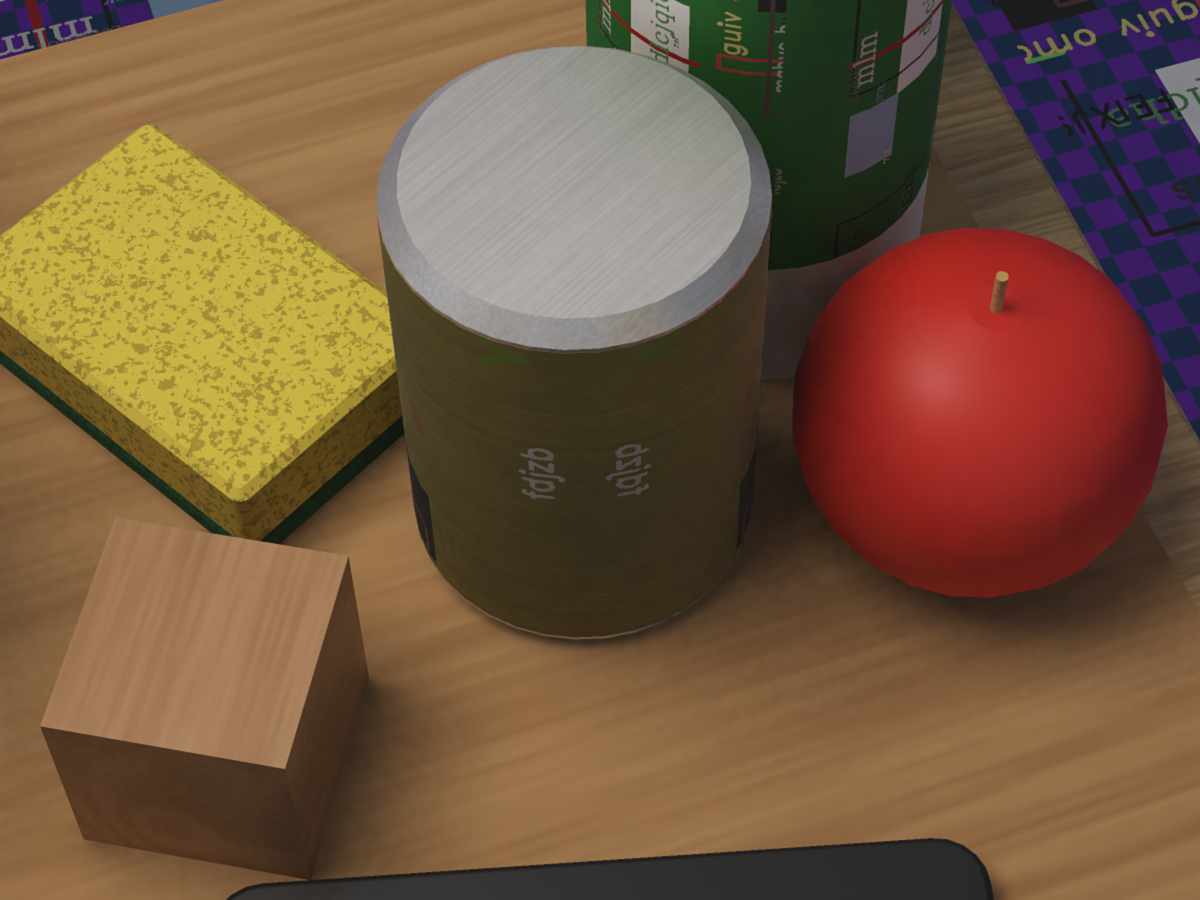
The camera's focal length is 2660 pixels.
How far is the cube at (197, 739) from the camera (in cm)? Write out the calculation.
Physical span ≈ 6.6 cm
Endpoints: (176, 855), (234, 537)
Span in the image = √((234 − 176)² + (855 − 537)²) = 323 px
Distance from the camera = focal length × physical span ÷ span in the image = 2660 × 6.6 ÷ 323 = 54.4 cm
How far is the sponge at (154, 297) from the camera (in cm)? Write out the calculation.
Physical span ≈ 9.6 cm
Endpoints: (39, 205), (366, 466)
Span in the image = √((366 − 39)² + (466 − 205)²) = 418 px
Distance from the camera = focal length × physical span ÷ span in the image = 2660 × 9.6 ÷ 418 = 61.1 cm
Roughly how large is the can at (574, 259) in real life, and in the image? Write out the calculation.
Physical span ≈ 12.6 cm
Endpoints: (574, 46), (574, 638)
Span in the image = 638 − 46 = 592 px
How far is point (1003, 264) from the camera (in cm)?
53.3
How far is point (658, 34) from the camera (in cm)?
52.3
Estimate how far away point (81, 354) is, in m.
0.58
